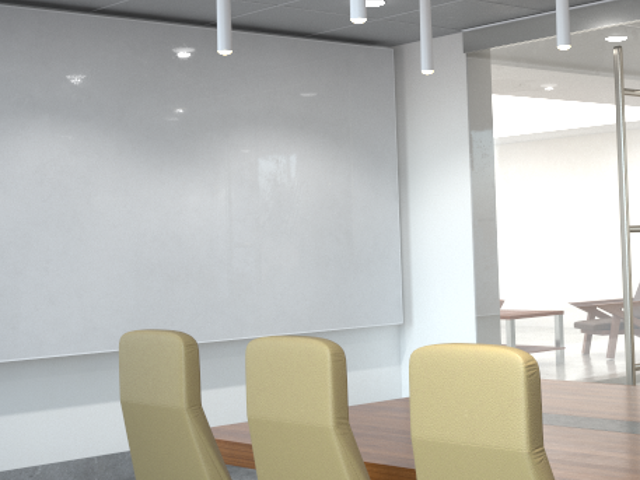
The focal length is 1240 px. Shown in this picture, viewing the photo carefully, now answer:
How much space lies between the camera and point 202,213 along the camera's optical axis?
9.85 metres

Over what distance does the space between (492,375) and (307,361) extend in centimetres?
77

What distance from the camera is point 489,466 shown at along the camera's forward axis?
10.5ft

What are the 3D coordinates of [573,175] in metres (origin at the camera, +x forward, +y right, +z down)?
(9.64, 1.99, -0.51)

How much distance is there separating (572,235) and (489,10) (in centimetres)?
190

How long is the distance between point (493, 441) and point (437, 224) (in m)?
7.82

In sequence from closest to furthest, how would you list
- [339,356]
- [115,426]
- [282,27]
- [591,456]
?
1. [339,356]
2. [591,456]
3. [115,426]
4. [282,27]

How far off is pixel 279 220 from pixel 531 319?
222 cm

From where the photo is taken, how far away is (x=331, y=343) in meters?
3.73

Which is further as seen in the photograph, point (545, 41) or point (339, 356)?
point (545, 41)

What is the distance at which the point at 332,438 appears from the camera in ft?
12.1

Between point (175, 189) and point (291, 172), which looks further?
point (291, 172)

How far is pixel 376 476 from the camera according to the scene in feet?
14.7

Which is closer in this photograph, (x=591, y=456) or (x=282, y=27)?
(x=591, y=456)

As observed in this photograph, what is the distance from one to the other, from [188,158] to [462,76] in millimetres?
2519

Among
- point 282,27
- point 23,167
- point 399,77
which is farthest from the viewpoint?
point 399,77

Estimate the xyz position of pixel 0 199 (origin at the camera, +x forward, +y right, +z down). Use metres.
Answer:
(8.86, -2.17, -0.28)

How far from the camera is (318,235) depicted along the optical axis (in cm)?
1055

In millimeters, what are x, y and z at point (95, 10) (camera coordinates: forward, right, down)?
(9433, -1647, -1706)

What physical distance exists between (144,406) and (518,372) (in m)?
1.82

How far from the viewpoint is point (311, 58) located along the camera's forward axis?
34.6 feet

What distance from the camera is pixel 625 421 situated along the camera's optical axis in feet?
16.9

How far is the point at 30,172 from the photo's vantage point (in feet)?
29.5
